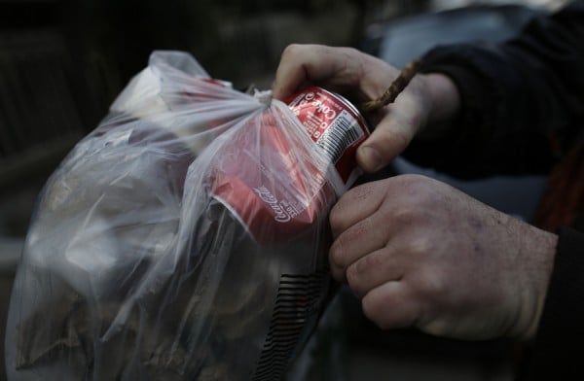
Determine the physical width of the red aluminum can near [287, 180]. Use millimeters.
That'd be about 77 millimeters.
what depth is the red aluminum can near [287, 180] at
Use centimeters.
Looks like 43 centimeters.
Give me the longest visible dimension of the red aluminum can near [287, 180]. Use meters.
I'd put the red aluminum can near [287, 180] at 0.11 meters.
